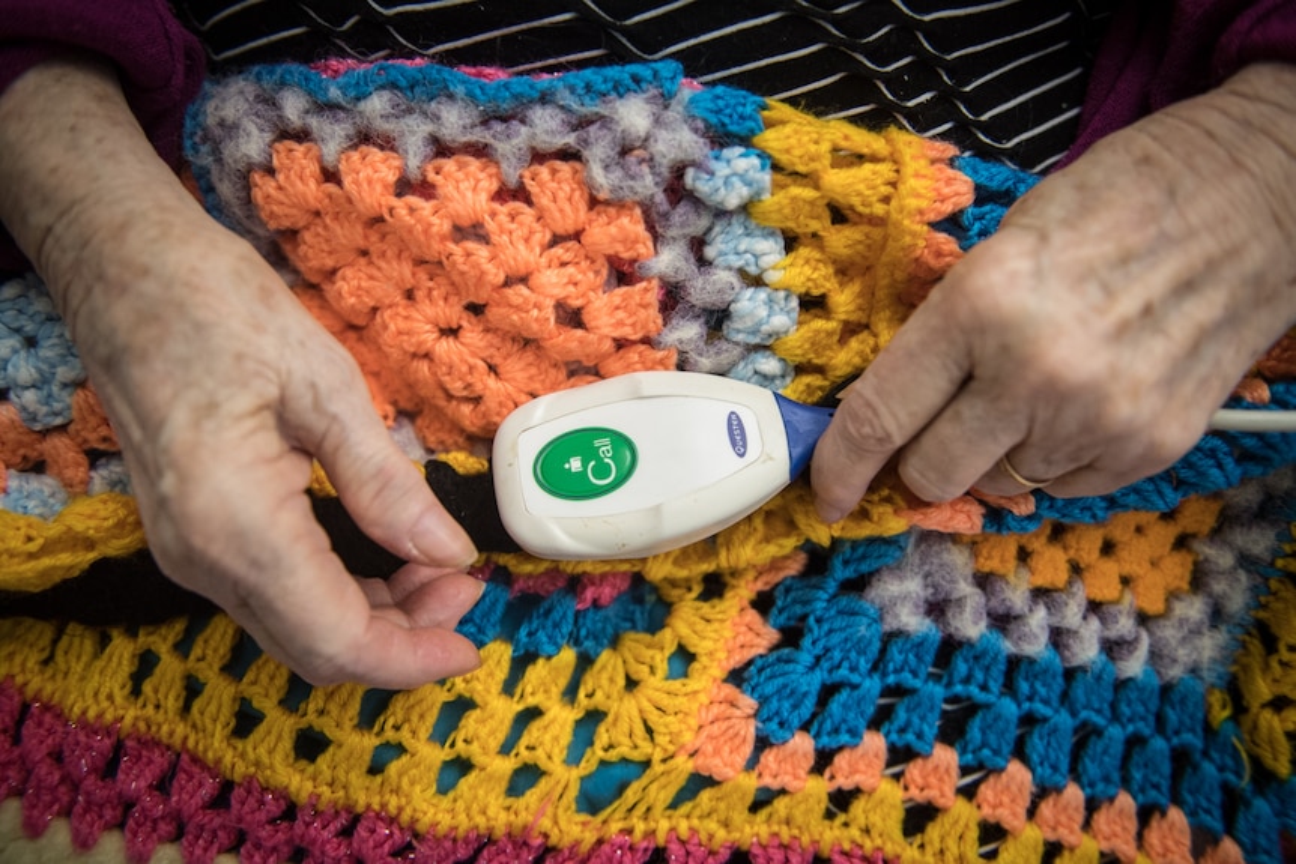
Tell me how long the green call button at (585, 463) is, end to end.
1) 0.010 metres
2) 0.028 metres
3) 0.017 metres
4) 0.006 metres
2
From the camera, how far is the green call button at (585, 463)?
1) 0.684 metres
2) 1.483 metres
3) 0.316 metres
3
